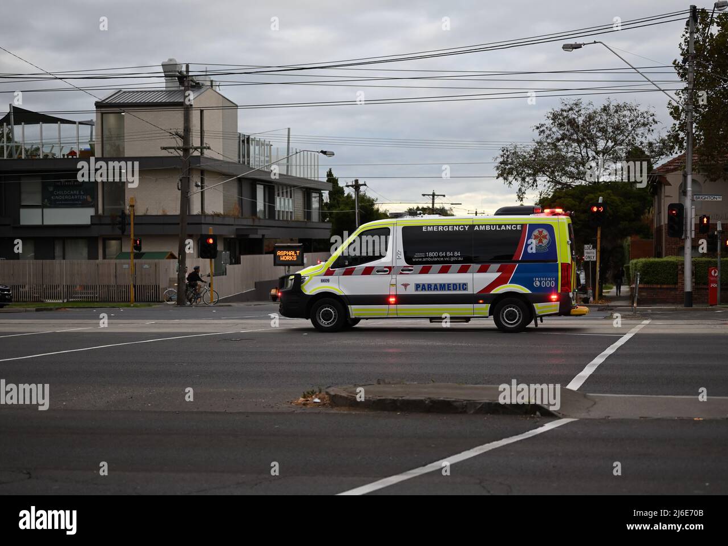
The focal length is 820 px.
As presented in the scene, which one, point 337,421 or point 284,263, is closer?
point 337,421

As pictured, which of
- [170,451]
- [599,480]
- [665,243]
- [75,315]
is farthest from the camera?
[665,243]

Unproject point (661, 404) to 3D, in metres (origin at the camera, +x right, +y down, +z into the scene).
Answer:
(3.48, 1.54, 9.57)

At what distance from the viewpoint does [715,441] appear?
779 cm

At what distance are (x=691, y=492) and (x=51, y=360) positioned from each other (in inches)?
455

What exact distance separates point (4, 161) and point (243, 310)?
2555 cm

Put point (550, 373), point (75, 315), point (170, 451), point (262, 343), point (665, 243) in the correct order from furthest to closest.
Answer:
point (665, 243)
point (75, 315)
point (262, 343)
point (550, 373)
point (170, 451)

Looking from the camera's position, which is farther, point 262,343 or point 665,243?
point 665,243

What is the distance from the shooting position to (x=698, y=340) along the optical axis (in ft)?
54.3

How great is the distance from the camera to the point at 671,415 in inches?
355

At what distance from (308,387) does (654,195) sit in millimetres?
44588

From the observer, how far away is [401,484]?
6427 mm

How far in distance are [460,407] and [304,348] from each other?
6.87 meters

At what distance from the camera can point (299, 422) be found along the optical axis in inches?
352

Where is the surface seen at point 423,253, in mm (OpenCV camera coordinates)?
(1366, -458, 18724)

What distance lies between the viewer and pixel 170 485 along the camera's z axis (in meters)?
6.51

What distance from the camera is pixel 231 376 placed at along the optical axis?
12282 millimetres

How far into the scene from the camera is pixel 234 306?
37323mm

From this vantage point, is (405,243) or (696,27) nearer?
(405,243)

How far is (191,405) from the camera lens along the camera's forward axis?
10.0m

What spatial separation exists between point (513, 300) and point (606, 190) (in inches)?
1345

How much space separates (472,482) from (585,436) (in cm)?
209

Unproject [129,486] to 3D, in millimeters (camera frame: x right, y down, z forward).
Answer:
(-1861, 1700, 6486)
